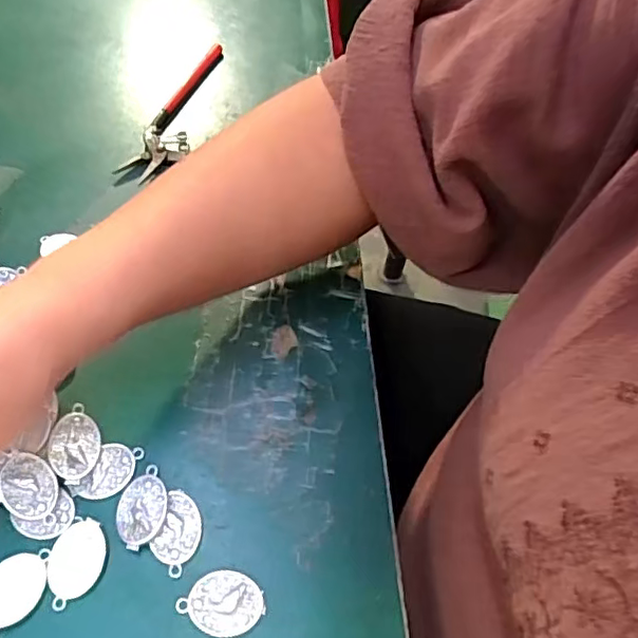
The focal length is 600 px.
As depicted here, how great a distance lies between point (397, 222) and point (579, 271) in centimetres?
9.0

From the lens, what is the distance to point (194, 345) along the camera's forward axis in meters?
0.335

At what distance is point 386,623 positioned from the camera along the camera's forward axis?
10.72 inches

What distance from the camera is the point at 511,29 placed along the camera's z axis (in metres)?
0.234

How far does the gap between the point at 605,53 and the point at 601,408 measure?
0.390 ft

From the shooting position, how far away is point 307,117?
0.946 feet

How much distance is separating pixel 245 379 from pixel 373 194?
0.119 metres

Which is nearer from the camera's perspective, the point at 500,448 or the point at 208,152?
the point at 500,448

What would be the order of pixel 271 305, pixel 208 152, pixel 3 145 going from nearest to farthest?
pixel 208 152 < pixel 271 305 < pixel 3 145

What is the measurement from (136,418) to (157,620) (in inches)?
3.77

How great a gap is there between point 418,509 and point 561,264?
8.25 inches

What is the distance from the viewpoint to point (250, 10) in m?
0.527

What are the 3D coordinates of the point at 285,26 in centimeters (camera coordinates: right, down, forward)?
(-3.2, -26.4, 52.4)

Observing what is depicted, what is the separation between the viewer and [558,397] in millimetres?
224

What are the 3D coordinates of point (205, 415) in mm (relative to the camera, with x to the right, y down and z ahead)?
(-62, 51, 313)

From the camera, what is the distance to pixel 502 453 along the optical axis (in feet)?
0.804

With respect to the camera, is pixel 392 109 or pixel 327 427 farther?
pixel 327 427

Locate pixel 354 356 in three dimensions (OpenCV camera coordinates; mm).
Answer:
(17, 20, 342)

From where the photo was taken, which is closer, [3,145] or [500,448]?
[500,448]

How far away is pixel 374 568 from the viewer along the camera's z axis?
11.17 inches

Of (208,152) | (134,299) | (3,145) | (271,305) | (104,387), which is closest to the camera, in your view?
(134,299)

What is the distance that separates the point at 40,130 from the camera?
1.394 ft

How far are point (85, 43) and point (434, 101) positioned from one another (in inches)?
15.04
